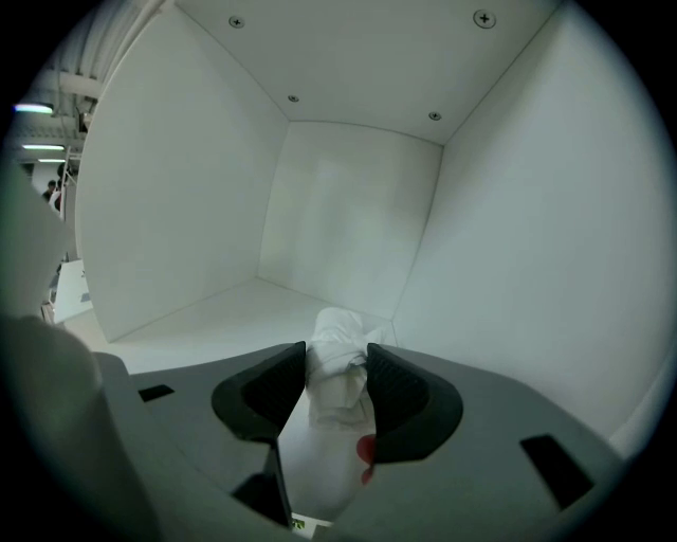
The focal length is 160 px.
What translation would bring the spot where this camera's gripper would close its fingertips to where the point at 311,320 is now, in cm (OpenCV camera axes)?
(-2.9, 1.7, 10.2)

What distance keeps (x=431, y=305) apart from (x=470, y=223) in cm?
8.2

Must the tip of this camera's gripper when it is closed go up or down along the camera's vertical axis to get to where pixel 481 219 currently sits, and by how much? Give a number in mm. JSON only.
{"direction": "up", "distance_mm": 88}

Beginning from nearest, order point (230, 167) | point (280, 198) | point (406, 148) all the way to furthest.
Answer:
point (230, 167)
point (406, 148)
point (280, 198)

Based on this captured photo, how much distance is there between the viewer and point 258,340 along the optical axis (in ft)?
0.487

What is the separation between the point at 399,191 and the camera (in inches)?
8.29

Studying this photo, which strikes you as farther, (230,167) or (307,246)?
(307,246)

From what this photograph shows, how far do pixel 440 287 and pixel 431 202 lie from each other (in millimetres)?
136

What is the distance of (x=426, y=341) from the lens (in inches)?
5.00

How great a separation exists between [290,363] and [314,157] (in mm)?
265

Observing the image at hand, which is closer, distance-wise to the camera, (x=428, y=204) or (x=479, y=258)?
(x=479, y=258)

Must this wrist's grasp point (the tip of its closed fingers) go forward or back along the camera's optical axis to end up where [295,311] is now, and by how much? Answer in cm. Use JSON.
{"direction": "forward", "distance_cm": 11.0}

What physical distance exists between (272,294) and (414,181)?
0.896 feet

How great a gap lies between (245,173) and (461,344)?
0.932 feet

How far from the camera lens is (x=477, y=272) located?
88mm

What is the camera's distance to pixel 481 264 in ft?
0.278

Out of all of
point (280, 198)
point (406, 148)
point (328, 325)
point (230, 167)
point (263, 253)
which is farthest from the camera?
point (263, 253)

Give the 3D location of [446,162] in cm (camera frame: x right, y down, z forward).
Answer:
(14.2, -13.8, 16.3)

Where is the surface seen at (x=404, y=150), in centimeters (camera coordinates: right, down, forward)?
(9.7, -17.3, 19.5)

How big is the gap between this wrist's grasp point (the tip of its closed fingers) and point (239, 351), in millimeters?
93

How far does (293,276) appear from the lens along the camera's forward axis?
266 millimetres

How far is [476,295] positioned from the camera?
0.083 metres

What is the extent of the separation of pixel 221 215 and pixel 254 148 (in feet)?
0.333

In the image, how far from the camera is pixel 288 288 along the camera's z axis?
0.893 ft

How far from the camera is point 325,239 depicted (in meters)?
0.244

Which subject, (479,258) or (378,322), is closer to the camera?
(479,258)

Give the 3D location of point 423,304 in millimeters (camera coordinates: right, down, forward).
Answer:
(92, 39, 159)
